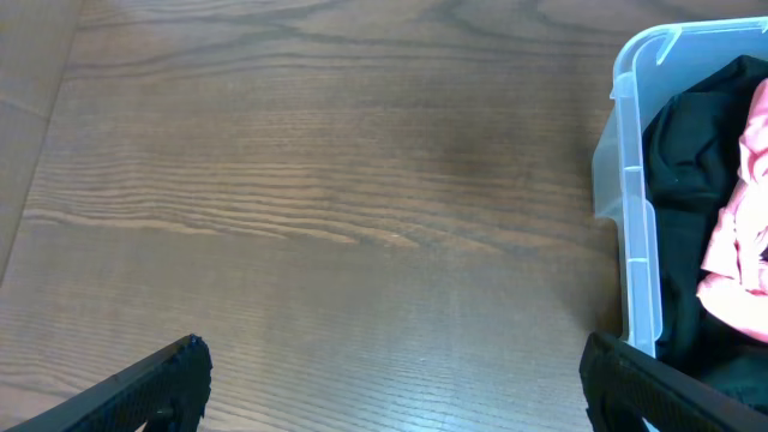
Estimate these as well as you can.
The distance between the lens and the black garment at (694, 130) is 25.0 centimeters.
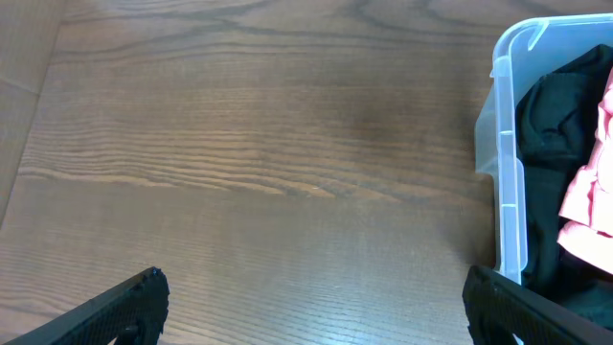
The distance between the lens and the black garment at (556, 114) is 25.1 centimeters.
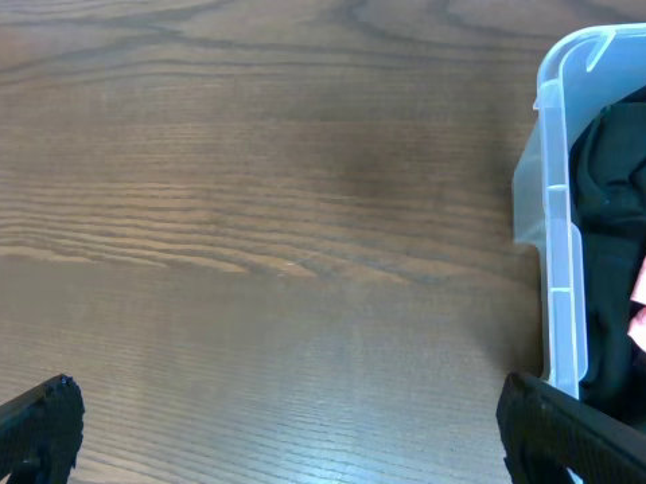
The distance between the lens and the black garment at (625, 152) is 25.1 centimeters.
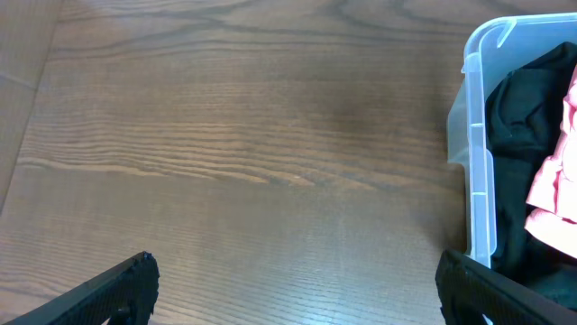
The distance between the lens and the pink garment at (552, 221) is 22.7 centimeters.
